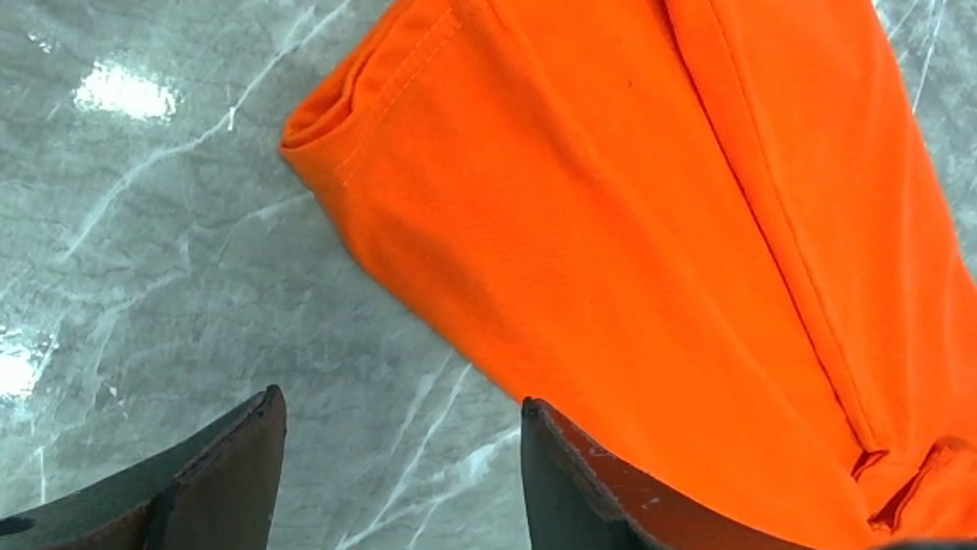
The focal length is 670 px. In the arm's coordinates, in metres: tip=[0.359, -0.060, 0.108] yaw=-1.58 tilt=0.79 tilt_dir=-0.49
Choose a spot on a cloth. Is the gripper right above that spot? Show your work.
Cloth: pixel (622, 147)
Where the gripper would land: (297, 329)
Offset right in the image ≈ 0.131 m
Offset up in the image ≈ 0.066 m
Image right, in the arm's axes = (cos(yaw), sin(yaw)) = (cos(-1.58), sin(-1.58)) = (-0.009, -1.000)
Image up, in the arm's axes = (-sin(yaw), cos(yaw)) = (1.000, -0.009)
Move = offset right * image right + offset up * image up = 0.131 * (-0.009, -1.000) + 0.066 * (1.000, -0.009) = (0.065, -0.132) m
Goal = tip + move = (0.359, -0.060) + (0.065, -0.132) = (0.424, -0.192) m
Length of the move = sqrt(0.065^2 + (-0.132)^2) = 0.147 m
Lined up (within 0.02 m)? 0.147 >= 0.02, so no
